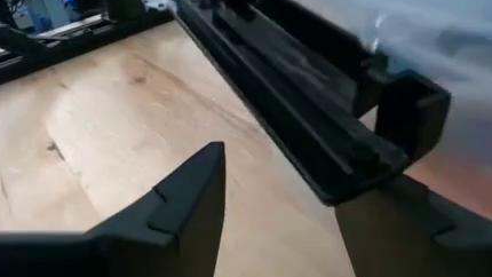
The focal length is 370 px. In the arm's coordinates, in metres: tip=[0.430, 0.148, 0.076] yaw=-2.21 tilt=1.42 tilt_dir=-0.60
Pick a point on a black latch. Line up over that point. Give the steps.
Black latch: at (316, 115)
Going straight down, the gripper lands at: (282, 158)
Offset right in the picture ≈ 0.010 m
Offset up in the picture ≈ -0.012 m (measured parallel to the ground, though from here the point appears above the landing spot)
Picture right, in the arm's axes = (cos(yaw), sin(yaw)) = (cos(-2.21), sin(-2.21)) = (-0.597, -0.803)
Picture up, in the arm's axes = (-sin(yaw), cos(yaw)) = (0.803, -0.597)
Move = offset right · picture right + offset up · picture up = 0.010 · (-0.597, -0.803) + (-0.012) · (0.803, -0.597) = (-0.016, -0.001) m
New position = tip + move = (0.430, 0.148) + (-0.016, -0.001) = (0.414, 0.147) m
Length of the move = √((-0.016)² + (-0.001)²) = 0.016 m
Lined up before the move (within 0.02 m)? 0.016 < 0.02, so yes
